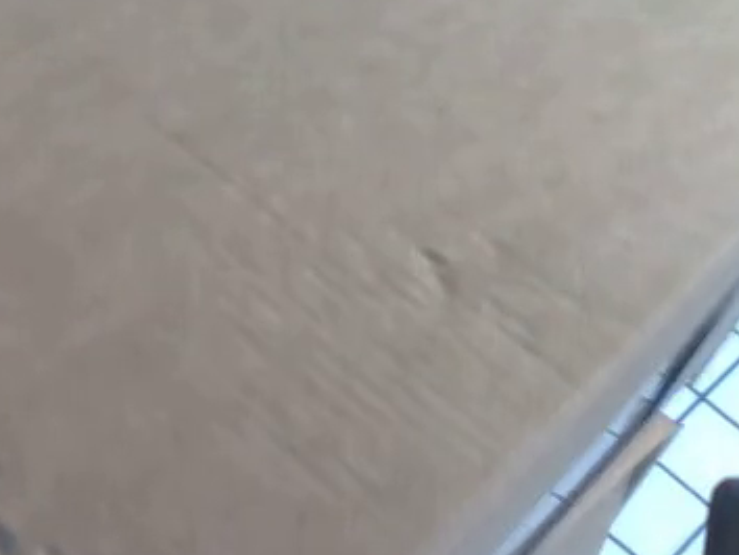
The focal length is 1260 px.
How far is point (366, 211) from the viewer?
0.786 ft

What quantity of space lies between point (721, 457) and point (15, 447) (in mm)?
435

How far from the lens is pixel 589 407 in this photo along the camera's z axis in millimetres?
226

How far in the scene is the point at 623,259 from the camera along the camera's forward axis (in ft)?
0.80

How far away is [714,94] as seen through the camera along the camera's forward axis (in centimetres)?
28.0

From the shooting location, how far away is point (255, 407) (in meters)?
0.21

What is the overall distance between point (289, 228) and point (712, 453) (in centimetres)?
38.7

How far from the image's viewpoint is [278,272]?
0.743ft

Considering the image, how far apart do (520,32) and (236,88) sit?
68 millimetres

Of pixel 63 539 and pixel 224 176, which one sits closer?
pixel 63 539

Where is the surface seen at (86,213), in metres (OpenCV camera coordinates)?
(-0.051, -0.011, 0.226)

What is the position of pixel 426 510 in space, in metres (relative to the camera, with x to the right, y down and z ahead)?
(0.009, 0.037, 0.202)

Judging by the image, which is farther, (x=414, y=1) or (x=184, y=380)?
(x=414, y=1)

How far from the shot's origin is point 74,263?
0.22 meters

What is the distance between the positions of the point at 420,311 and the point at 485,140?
48mm

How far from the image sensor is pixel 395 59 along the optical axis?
10.53 inches

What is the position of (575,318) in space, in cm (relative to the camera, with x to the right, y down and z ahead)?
(3.8, 0.8, 23.3)

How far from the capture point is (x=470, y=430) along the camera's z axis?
0.21 metres

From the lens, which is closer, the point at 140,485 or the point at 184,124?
the point at 140,485

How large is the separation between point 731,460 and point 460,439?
0.39 metres
